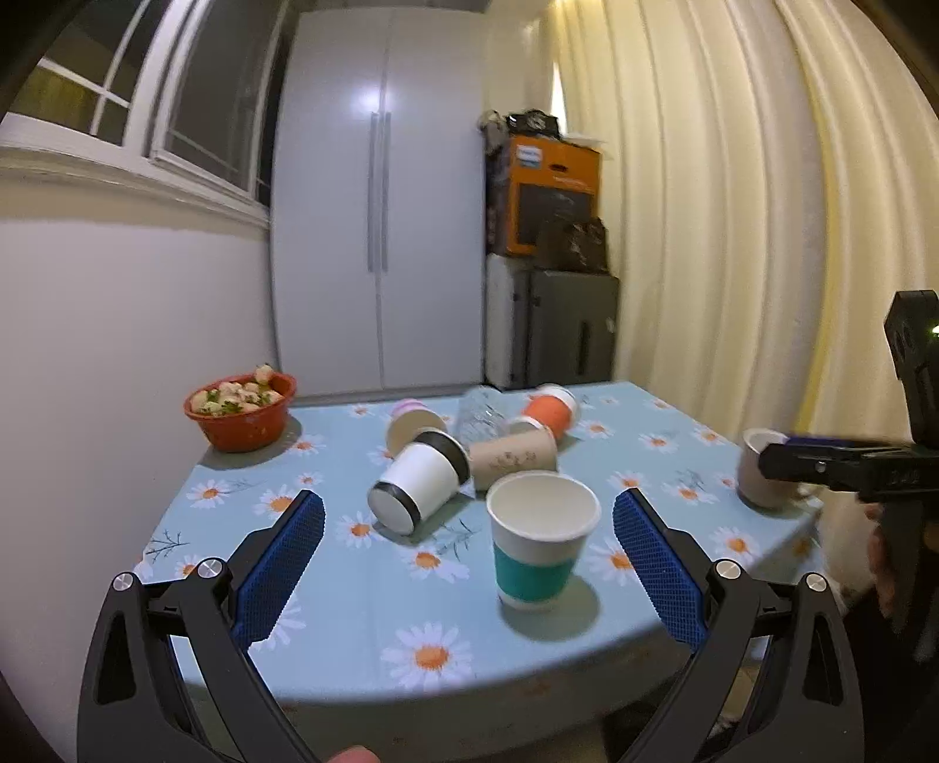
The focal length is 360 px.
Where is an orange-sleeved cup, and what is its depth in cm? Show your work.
Position in the image: (552, 409)
Endpoints: (528, 403), (565, 432)
Span in pixels = sqrt((565 - 528)^2 + (432 - 403)^2) = 47 px
Actual span: about 6.2 cm
Depth = focal length * actual span / span in pixels = 360 * 6.2 / 47 = 47.5 cm
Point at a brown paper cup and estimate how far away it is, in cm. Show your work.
Position in the image: (493, 459)
Endpoints: (470, 469), (556, 447)
Span in pixels = sqrt((556 - 470)^2 + (469 - 447)^2) = 89 px
Actual span: about 9.1 cm
Depth = focal length * actual span / span in pixels = 360 * 9.1 / 89 = 36.8 cm
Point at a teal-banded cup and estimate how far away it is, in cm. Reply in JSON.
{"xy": [543, 515], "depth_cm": 25.1}
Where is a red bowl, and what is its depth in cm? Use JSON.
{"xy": [236, 433], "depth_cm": 40.8}
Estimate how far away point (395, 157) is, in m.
1.40
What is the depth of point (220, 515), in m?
0.31
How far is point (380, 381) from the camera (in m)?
1.75
